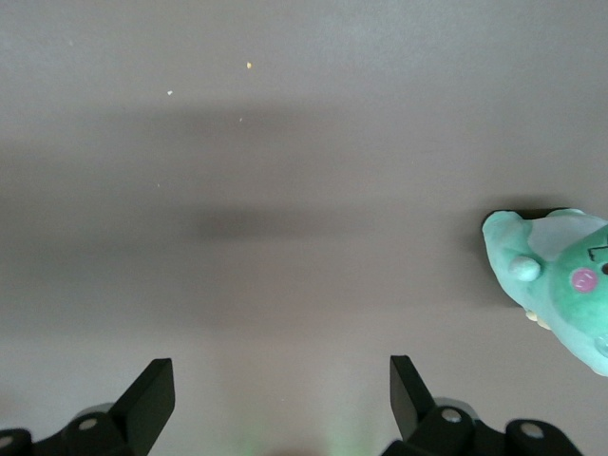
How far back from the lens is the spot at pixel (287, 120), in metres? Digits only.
0.359

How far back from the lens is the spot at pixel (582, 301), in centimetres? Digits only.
25.6

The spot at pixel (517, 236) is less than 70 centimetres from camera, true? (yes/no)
Yes.

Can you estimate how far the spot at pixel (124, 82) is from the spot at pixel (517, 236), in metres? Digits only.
0.400

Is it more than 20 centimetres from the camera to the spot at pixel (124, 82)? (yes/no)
Yes.

